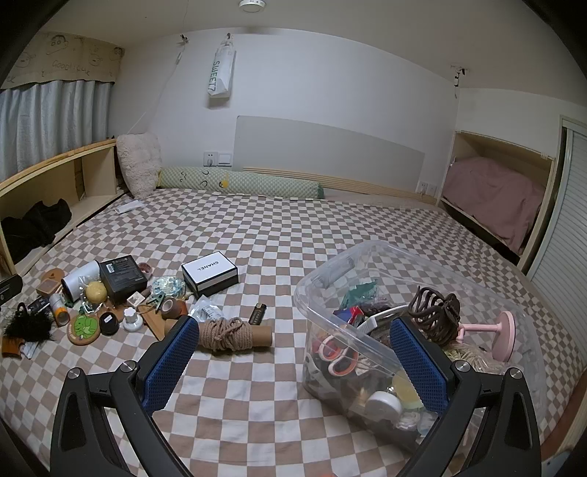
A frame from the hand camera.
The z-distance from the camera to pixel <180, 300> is 18.6 inches.
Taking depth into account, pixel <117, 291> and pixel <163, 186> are 34.0 inches apart.
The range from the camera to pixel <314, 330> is 10.7 inches.
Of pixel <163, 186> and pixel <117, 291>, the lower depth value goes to pixel <117, 291>.
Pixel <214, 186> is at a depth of 42.9 inches.
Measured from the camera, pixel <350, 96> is 40.0 inches away.
